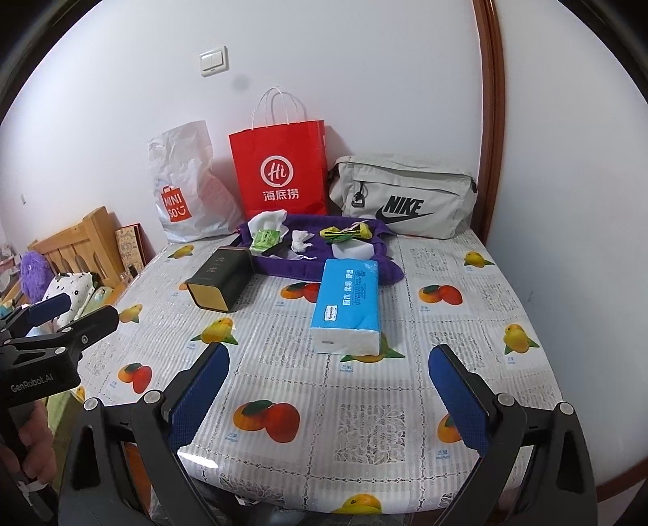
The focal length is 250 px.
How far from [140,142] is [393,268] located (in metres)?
0.93

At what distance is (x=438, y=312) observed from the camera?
1.255 ft

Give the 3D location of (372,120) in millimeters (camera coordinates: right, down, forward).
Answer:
(121, -430, 592)

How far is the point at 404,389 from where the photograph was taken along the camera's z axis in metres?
0.28

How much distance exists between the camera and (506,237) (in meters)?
0.60

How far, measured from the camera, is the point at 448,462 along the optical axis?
192 mm

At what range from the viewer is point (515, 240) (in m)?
0.55

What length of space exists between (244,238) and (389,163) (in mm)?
389

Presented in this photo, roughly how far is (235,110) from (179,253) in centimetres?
44.5

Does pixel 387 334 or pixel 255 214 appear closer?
pixel 387 334

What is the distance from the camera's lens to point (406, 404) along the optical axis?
0.26 meters

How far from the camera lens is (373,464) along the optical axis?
0.21 m

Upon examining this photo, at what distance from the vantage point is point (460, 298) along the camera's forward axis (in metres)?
0.40

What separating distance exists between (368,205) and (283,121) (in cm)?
34.9

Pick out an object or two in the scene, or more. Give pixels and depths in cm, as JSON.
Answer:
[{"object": "blue tissue pack", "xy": [348, 309], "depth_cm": 32.3}]

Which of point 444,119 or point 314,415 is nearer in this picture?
point 314,415

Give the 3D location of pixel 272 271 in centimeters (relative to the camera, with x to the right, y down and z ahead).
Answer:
(-11.2, -0.6, 48.5)
